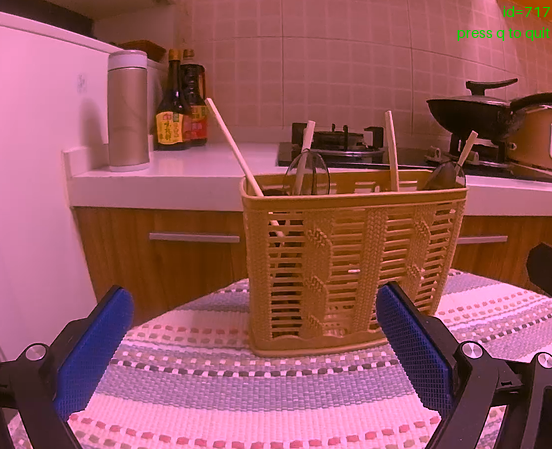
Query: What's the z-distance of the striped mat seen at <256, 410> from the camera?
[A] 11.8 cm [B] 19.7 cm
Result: B
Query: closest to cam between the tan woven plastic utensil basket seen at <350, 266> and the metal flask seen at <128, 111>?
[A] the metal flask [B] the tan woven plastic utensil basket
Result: B
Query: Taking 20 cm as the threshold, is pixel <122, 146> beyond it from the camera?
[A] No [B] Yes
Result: B
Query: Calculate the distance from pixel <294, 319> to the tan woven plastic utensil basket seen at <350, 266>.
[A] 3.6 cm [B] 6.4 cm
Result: B
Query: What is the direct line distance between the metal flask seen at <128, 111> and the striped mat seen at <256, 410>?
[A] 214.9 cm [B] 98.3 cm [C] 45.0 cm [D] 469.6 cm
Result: C
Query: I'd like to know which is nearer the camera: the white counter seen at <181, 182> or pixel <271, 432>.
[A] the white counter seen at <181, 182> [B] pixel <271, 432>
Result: B
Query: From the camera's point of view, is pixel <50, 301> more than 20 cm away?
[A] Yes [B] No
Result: A
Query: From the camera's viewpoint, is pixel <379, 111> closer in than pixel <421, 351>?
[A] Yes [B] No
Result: B
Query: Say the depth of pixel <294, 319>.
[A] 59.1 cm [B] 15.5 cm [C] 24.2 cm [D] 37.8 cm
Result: C
